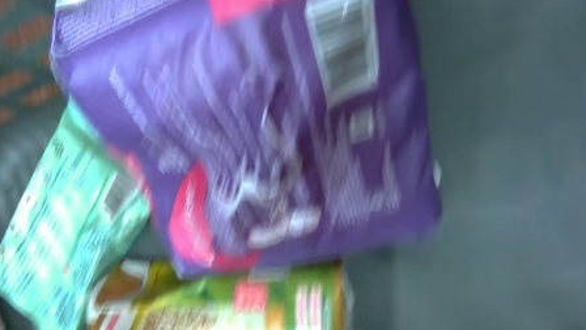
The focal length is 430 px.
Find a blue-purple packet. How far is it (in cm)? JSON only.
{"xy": [242, 84], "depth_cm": 13.4}
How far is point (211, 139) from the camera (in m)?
0.15
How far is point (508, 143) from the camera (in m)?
0.20
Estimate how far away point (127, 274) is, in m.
0.24
